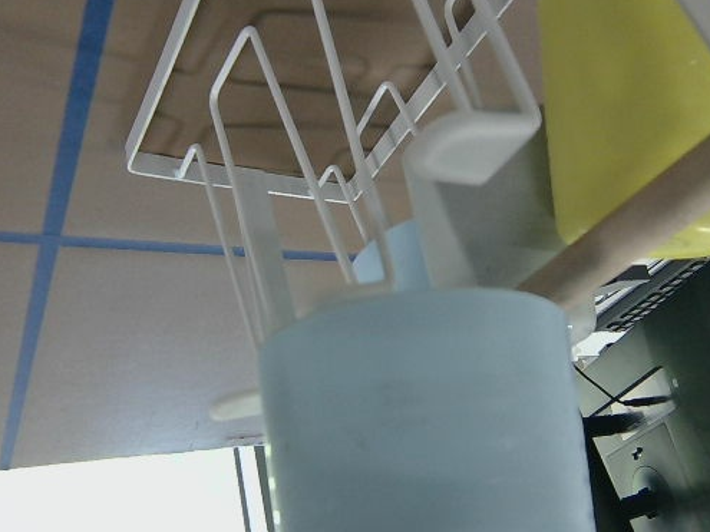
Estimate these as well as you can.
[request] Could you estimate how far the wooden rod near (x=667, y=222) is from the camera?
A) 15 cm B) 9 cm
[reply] A
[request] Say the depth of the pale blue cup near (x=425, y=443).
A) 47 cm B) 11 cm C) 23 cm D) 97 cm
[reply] B
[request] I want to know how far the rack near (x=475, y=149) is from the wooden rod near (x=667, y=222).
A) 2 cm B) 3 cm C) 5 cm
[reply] C
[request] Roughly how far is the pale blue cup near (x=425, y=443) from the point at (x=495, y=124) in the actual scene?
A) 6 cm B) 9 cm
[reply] A
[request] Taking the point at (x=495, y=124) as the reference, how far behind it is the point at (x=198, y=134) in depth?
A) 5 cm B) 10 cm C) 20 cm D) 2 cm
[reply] C
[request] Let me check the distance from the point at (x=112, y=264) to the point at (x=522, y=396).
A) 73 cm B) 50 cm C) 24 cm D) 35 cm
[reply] D
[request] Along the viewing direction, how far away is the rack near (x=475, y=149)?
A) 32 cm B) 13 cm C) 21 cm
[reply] B
